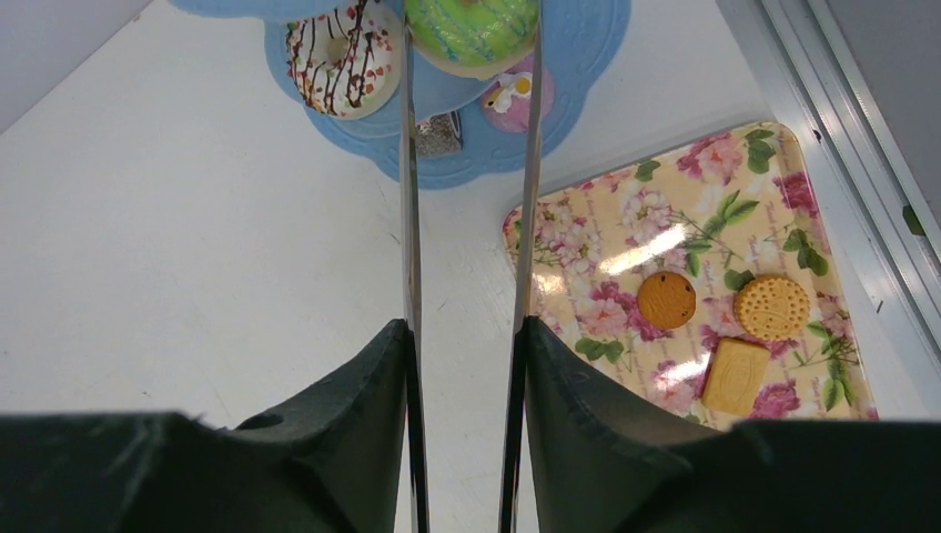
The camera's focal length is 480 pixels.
> Should the operator aim the camera further right or left to push the floral tray at [704, 213] out of the frame sooner?
left
> After mirroring the image top-to-bottom, is the floral tray at [704, 213] on the right or left side?
right
